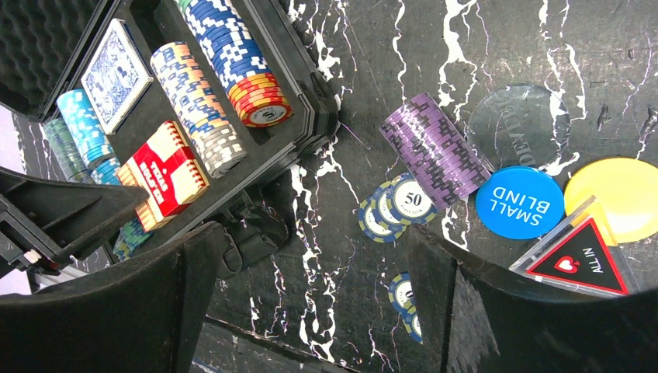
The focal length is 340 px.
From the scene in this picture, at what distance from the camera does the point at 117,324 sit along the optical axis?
0.248 ft

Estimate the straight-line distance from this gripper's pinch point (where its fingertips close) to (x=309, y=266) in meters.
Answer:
0.176

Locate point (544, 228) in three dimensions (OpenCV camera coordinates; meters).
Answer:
(0.135, 0.024, 0.210)

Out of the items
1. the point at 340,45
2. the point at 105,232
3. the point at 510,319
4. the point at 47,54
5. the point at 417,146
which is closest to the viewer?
the point at 510,319

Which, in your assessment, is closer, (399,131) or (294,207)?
(399,131)

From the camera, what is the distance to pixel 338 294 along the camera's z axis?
12.07 inches

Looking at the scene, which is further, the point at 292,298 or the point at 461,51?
the point at 292,298

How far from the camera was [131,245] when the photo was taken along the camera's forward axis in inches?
13.18

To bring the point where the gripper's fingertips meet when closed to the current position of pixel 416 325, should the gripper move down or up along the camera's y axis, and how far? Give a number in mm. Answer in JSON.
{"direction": "down", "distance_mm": 89}

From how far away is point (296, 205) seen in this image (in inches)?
12.23

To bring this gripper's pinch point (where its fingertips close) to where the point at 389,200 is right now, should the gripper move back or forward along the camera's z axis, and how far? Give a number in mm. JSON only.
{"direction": "forward", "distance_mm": 102}

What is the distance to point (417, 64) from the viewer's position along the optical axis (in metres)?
0.235

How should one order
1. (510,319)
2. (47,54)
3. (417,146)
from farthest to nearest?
(47,54)
(417,146)
(510,319)

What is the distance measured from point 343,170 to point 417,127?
8.8 centimetres

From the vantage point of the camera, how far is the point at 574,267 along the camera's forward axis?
20.2 cm

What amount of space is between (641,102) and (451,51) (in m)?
0.108

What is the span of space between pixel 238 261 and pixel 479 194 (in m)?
0.225

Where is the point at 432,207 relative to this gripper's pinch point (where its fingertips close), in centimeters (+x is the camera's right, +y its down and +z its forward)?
(8.2, -0.5, 9.3)

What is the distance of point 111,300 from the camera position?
7.4 centimetres

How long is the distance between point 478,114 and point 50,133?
435mm

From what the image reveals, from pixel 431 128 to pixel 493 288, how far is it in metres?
0.146

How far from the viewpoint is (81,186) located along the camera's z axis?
0.275m

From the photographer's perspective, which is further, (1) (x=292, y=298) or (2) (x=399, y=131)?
(1) (x=292, y=298)

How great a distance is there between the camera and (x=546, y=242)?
0.677 ft

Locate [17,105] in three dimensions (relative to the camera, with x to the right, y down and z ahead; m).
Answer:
(-0.366, -0.099, 0.390)

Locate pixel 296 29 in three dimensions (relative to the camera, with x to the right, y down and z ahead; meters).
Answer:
(-0.027, -0.132, 0.275)

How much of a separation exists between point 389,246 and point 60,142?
373 millimetres
